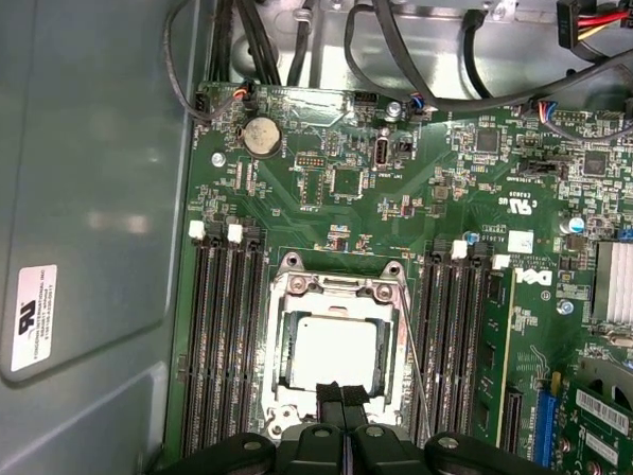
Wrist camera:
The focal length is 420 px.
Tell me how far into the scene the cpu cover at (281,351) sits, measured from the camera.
Somewhere near 0.228 meters.

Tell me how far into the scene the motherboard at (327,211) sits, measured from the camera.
Somewhere near 0.231 meters.

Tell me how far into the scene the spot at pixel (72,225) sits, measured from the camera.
Somewhere near 0.140 meters.

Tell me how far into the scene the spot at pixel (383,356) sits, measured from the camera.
Somewhere near 0.224 meters.

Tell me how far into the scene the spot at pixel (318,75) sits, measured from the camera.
Somewhere near 0.246 meters.

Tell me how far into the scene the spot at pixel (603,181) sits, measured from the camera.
Somewhere near 0.224 meters.

